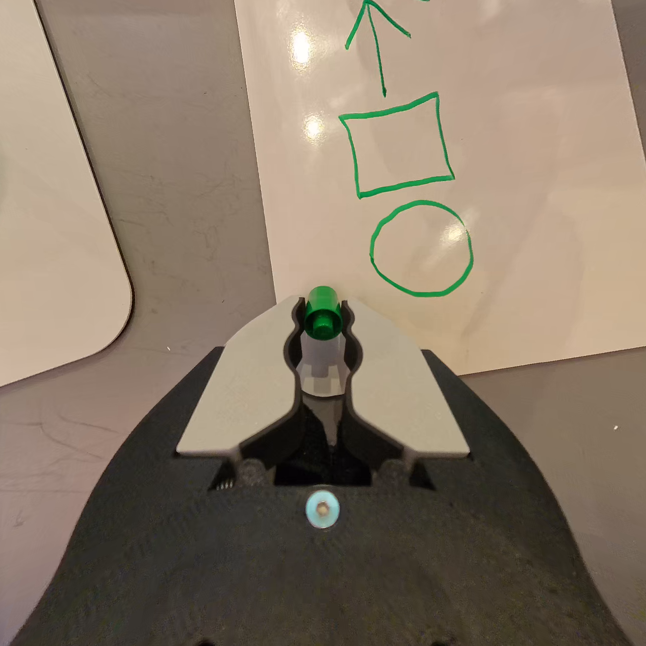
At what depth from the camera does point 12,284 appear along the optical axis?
13.7 centimetres

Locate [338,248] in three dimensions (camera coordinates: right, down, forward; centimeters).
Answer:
(0.9, -4.2, 15.0)

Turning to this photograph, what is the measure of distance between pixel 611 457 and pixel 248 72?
0.297 metres

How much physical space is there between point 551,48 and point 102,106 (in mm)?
263

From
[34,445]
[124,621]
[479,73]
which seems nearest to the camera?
[124,621]

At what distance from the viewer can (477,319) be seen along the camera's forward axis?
0.152m

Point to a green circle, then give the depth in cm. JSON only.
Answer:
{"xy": [421, 248], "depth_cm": 15.3}

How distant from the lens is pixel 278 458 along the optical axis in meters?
0.072

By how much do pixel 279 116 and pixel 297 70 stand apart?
0.097ft

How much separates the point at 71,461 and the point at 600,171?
0.333 meters

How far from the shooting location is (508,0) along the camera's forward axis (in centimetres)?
16.4

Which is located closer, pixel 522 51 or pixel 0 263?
pixel 0 263

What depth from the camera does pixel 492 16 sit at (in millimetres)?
163

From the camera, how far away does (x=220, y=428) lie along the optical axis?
0.067 metres

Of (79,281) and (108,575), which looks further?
(79,281)

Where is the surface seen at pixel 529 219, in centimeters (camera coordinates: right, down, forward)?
(11.9, -6.0, 15.7)

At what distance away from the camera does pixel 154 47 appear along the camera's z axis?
0.151 metres

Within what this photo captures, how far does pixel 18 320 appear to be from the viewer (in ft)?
0.447
